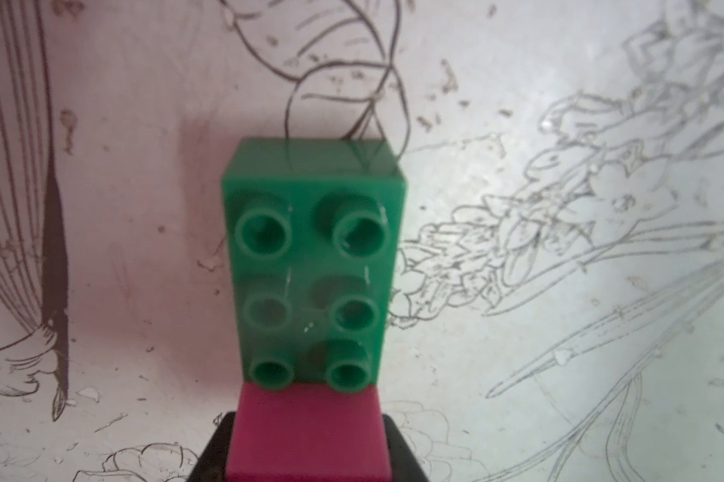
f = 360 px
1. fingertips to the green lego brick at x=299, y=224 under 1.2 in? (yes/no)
No
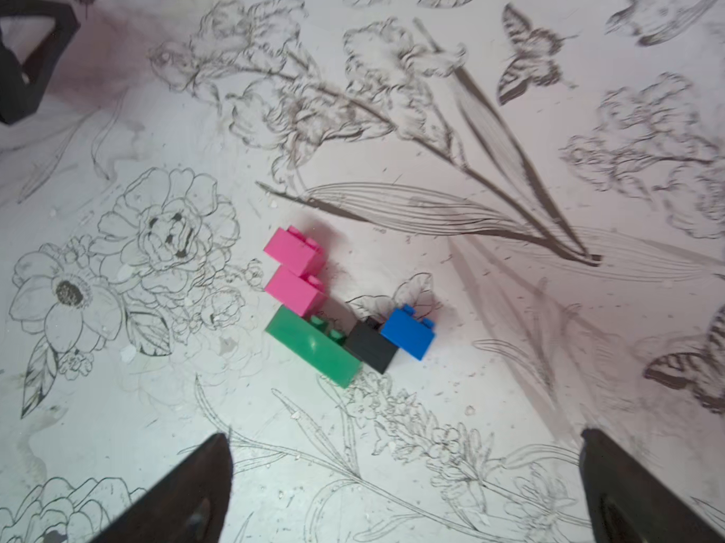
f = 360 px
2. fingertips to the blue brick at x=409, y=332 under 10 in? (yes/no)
Yes
